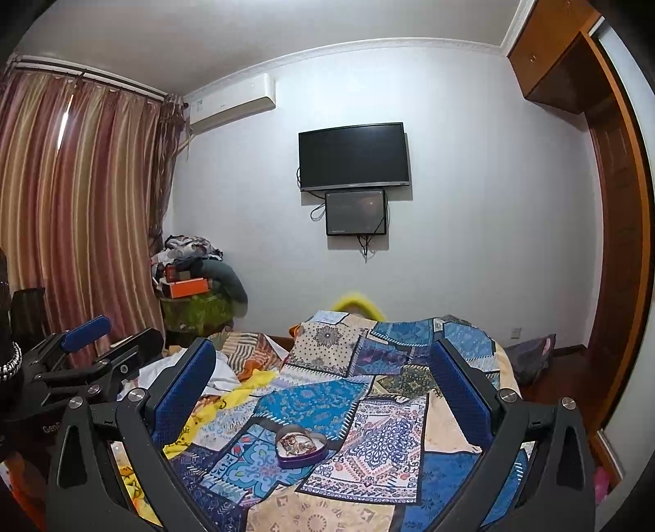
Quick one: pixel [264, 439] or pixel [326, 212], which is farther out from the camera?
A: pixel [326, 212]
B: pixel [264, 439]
A
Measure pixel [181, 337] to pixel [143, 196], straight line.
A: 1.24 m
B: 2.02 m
A
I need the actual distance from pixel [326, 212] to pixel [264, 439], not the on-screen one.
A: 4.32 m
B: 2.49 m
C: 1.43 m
C
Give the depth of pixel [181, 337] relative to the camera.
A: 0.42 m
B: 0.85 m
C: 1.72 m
C
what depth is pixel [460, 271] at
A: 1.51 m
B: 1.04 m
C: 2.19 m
A
